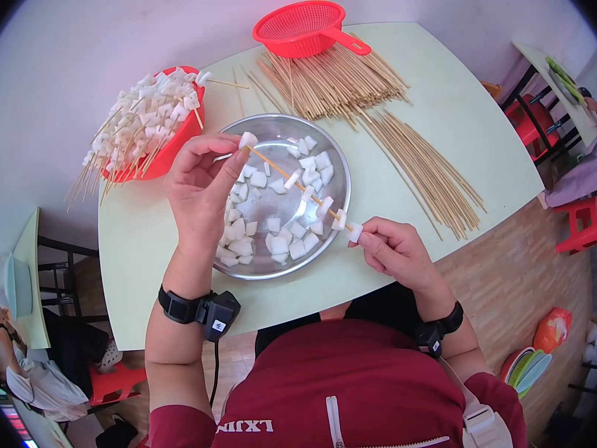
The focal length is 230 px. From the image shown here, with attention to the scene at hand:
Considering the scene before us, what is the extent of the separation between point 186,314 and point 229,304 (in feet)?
0.178

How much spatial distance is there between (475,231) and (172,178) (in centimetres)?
42.2

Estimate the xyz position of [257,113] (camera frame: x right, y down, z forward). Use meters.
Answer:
(-0.075, -0.205, 0.385)

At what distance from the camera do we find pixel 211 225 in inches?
8.14

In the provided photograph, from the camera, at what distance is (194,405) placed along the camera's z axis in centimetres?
18.9

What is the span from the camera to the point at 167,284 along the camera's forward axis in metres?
0.225

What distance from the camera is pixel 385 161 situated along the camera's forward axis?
1.108 feet

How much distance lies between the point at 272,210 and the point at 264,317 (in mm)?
155

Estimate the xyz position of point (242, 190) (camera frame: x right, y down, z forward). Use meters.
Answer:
(-0.085, -0.052, 0.341)

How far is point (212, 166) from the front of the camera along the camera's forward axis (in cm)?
24.0

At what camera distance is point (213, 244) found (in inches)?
8.79

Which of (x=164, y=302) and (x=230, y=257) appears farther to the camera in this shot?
(x=230, y=257)

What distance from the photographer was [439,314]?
25.5 cm

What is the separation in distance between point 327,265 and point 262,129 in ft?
0.764

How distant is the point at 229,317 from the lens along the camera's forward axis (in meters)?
0.238

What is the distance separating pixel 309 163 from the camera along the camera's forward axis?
1.107 ft

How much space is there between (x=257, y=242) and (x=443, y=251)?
11.16 inches

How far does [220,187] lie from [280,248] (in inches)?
5.36

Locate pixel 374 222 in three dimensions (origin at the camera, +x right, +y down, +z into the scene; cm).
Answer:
(8.6, -0.2, 25.1)
